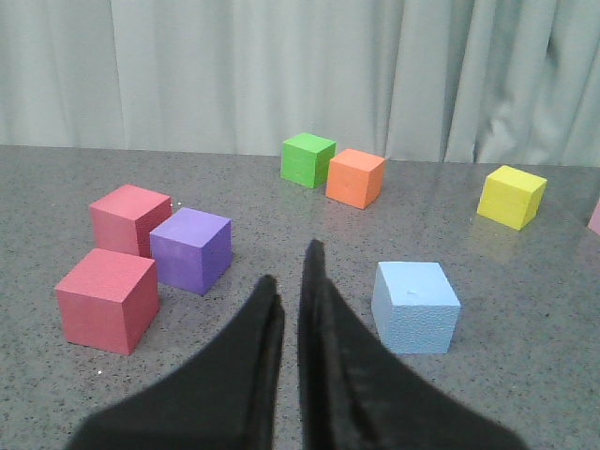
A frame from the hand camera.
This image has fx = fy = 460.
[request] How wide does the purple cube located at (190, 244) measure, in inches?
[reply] 3.7 inches.
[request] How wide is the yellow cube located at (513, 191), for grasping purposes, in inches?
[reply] 2.9 inches.
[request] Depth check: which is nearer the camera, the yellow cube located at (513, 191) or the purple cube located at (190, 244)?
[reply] The purple cube.
